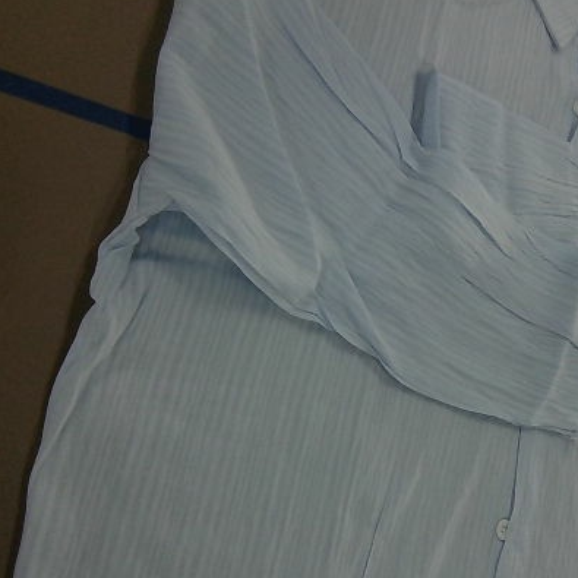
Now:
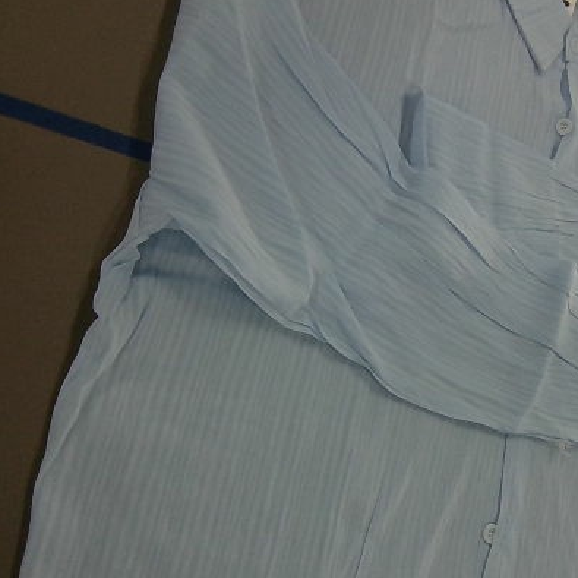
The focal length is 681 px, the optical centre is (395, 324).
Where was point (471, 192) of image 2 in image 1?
[486, 175]
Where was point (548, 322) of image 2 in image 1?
[564, 311]
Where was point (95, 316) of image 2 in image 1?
[92, 302]
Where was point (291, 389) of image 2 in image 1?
[298, 380]
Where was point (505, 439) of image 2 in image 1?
[519, 432]
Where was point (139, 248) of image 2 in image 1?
[138, 230]
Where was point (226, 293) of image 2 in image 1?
[229, 278]
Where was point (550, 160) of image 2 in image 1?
[568, 142]
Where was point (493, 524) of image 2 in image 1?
[507, 520]
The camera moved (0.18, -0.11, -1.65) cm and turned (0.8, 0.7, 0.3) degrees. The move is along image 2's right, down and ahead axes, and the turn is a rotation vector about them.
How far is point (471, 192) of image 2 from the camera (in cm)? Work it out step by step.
Match in image 1: (486, 175)
Lens distortion: small
Without the rotation = (486, 175) rotated by (-0.8, -0.7, -0.3) degrees = (477, 185)
Disparity in y = 185 - 192 = -7 px, too small to triangulate
Depth by eye ≈ 45.6 cm
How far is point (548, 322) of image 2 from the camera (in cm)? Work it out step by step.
Match in image 1: (564, 311)
Lens distortion: small
Without the rotation = (564, 311) rotated by (-0.8, -0.7, -0.3) degrees = (555, 320)
Disparity in x = 555 - 548 = 7 px, too small to triangulate
Depth by eye ≈ 47.9 cm
